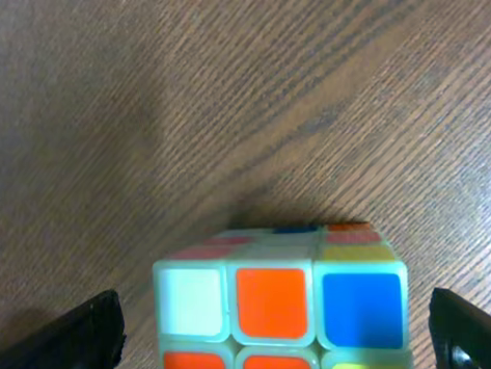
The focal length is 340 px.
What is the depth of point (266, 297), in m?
0.07
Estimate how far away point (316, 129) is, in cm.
12.5
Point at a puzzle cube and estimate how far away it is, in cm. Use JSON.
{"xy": [360, 274], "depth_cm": 6.7}
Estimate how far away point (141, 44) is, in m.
0.14
